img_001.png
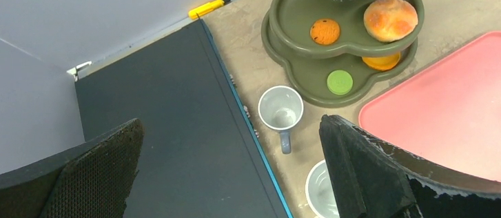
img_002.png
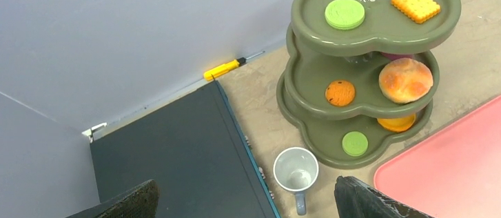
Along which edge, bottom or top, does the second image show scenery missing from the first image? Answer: top
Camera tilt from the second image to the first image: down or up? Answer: down
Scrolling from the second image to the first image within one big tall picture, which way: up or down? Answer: down
